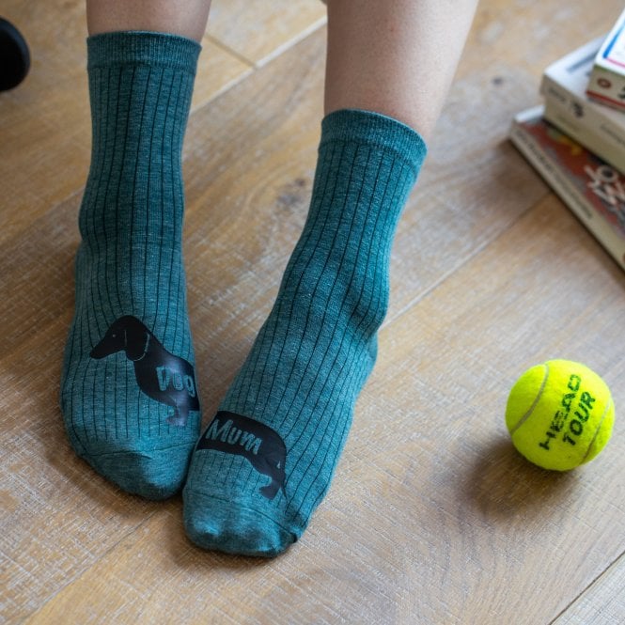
(1) How far should the jaws open to grab the tennis ball @ (559, 414)?
Solution: 2.7 inches.
(2) How long do you think the ribbed sock cuff @ (143, 50) is?
Solution: 2.9 inches.
